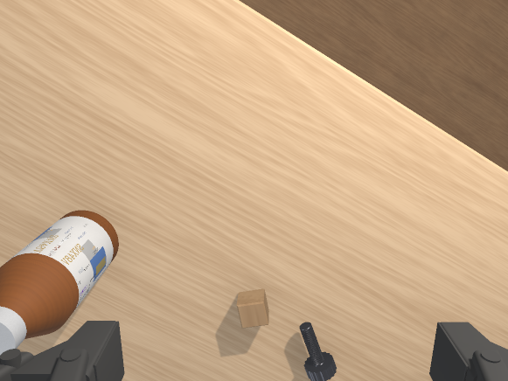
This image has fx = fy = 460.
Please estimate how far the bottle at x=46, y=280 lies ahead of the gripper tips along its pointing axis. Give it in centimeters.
The along-axis distance from the fingertips to the bottle at x=46, y=280 works out to 15.5 cm.

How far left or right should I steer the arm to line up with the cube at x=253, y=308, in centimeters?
With respect to the gripper tips, the lateral displacement of the cube at x=253, y=308 is 1.2 cm to the left.

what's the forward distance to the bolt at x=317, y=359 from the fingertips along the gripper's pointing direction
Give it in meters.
Projected onto the approach axis, the distance from the fingertips to the bolt at x=317, y=359 comes to 0.236 m.

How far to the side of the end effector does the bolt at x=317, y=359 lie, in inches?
The off-center distance of the bolt at x=317, y=359 from the gripper centerline is 1.9 in to the right.

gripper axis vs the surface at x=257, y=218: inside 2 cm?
No

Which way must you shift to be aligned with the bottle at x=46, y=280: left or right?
The lateral correction needed for the bottle at x=46, y=280 is to the left.

